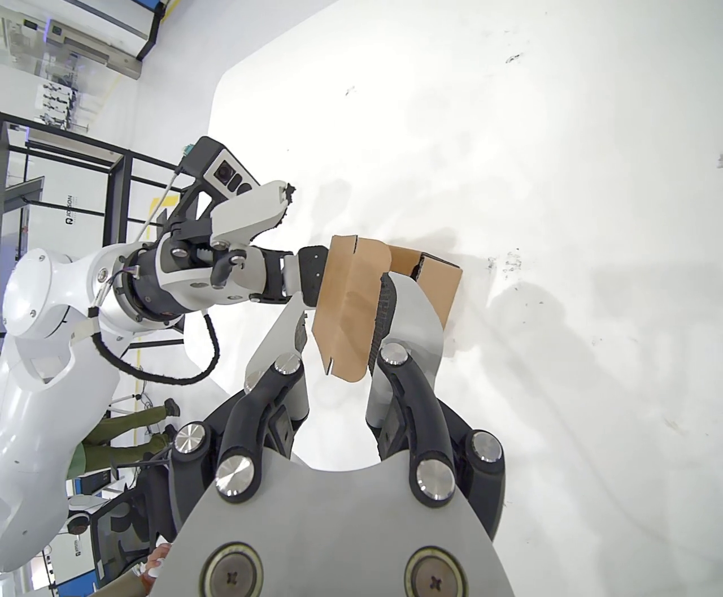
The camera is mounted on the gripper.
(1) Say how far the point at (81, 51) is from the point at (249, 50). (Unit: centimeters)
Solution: Roughly 246.0 cm in a straight line.
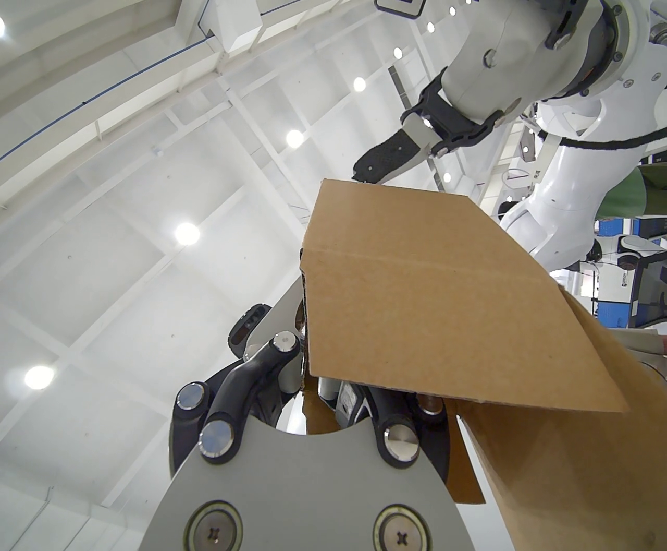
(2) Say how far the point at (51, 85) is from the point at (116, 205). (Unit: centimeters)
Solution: Roughly 136.7 cm in a straight line.
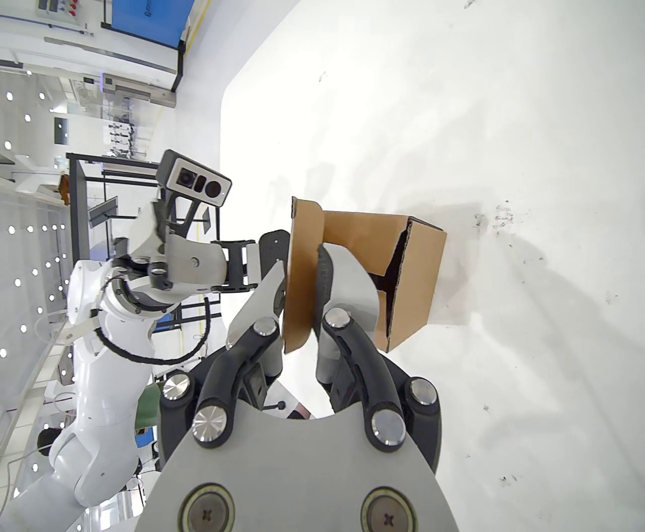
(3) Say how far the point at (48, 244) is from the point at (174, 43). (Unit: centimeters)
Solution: Roughly 400.7 cm in a straight line.
